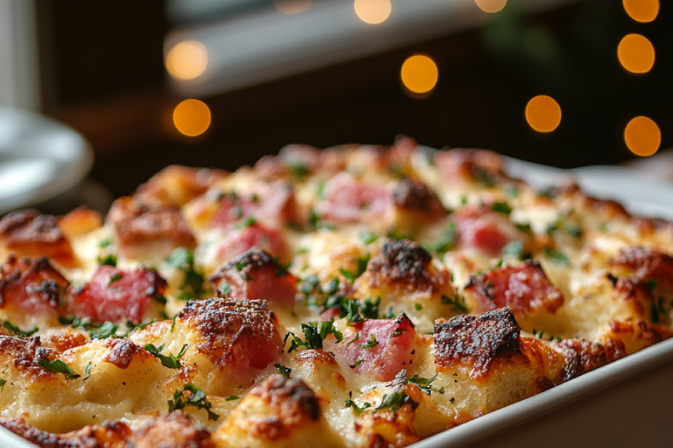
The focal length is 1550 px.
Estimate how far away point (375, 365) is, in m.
0.482
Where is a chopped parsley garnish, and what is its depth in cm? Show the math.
Position in the image: (313, 336)
Endpoints: (286, 341), (337, 329)
Size in pixels = √((337 - 286)² + (341 - 329)²) = 52 px
True size ≈ 1.7 cm
Depth = focal length × true size / size in pixels = 1550 × 1.7 / 52 = 50.7 cm
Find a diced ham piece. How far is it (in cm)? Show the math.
Position in the image: (514, 289)
Endpoints: (465, 288), (561, 292)
Size in pixels = √((561 - 465)² + (292 - 288)²) = 96 px
True size ≈ 3.3 cm
Depth = focal length × true size / size in pixels = 1550 × 3.3 / 96 = 53.3 cm
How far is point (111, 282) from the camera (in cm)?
52.6
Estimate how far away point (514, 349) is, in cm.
47.3
